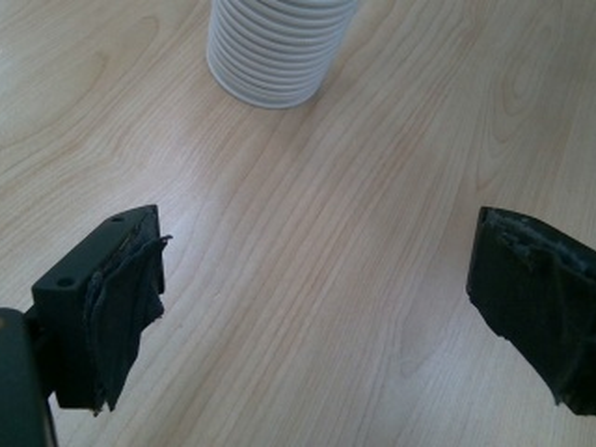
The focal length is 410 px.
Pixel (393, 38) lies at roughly 11.4 in from the camera.
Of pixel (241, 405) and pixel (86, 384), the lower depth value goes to pixel (86, 384).
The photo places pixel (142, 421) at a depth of 6.1 in.
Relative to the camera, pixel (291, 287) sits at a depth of 7.6 in.
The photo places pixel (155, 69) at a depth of 8.8 in.
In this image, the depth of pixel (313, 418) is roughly 6.8 in.
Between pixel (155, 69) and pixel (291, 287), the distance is 5.6 in.
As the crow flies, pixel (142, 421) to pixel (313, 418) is 2.8 in.
